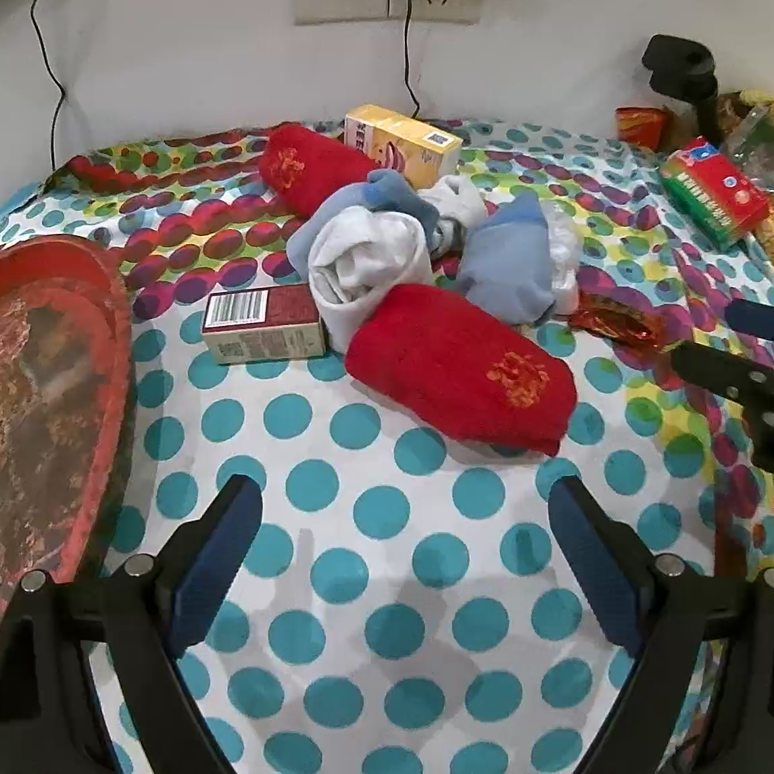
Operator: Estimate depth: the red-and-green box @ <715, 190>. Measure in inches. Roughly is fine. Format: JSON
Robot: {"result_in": 11}
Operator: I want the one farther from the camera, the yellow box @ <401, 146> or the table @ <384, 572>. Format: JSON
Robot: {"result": "yellow box"}
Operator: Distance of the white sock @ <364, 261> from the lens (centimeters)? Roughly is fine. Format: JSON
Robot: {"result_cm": 16}
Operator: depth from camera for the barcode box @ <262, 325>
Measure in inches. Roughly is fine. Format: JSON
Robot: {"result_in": 8}
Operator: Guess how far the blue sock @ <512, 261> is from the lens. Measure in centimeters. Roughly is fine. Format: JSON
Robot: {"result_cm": 20}
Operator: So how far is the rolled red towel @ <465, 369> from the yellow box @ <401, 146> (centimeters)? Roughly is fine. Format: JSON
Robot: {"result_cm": 18}
